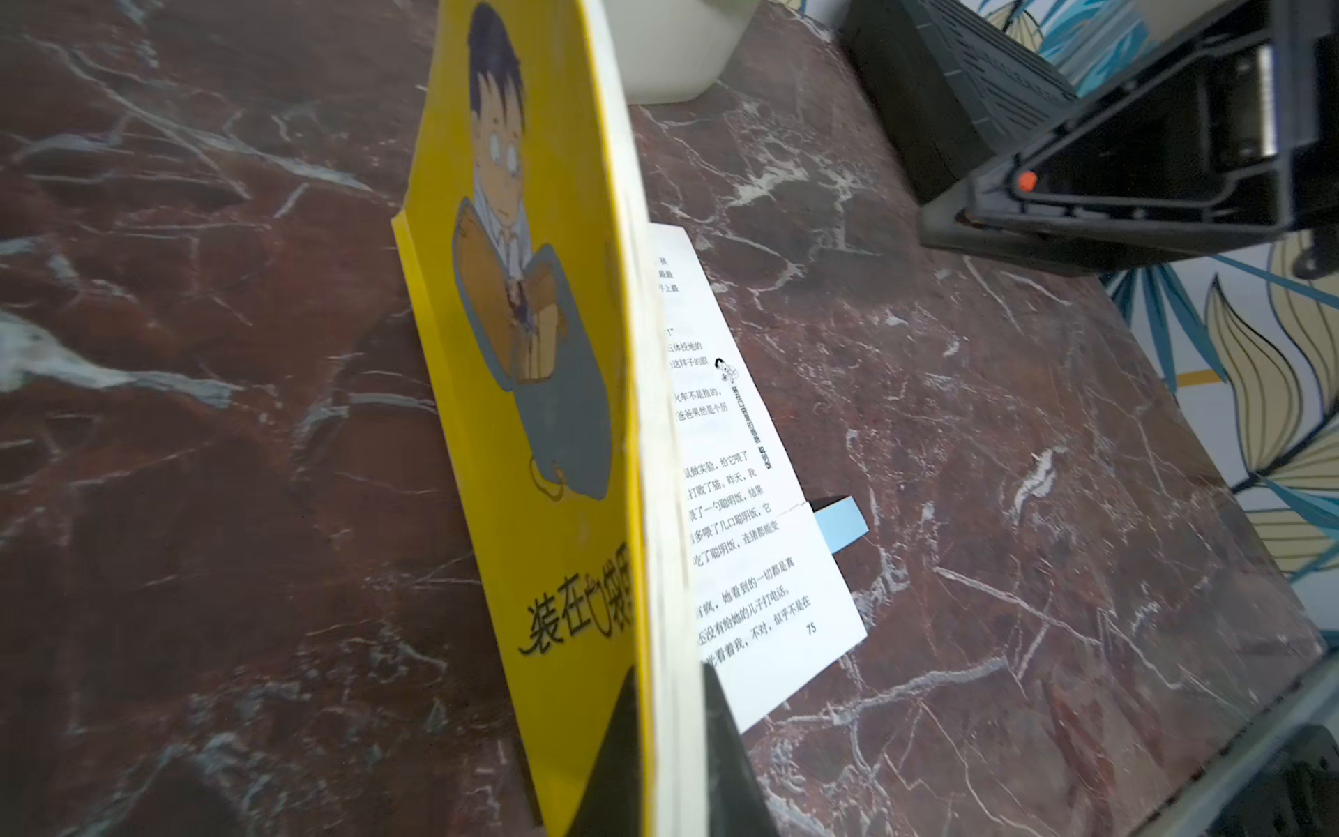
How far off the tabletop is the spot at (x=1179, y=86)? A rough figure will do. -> 18 centimetres.
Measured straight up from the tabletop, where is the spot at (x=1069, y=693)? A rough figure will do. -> 0 centimetres.
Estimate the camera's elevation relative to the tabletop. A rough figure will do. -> 19 centimetres.
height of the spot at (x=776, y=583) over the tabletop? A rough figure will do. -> 3 centimetres.
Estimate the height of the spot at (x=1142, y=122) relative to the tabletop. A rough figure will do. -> 17 centimetres.
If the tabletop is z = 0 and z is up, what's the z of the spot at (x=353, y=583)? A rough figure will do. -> 0 centimetres.
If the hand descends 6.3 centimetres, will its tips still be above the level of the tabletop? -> Yes.
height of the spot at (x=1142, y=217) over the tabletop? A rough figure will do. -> 15 centimetres.
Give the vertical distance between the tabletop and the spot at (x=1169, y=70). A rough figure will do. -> 18 centimetres.
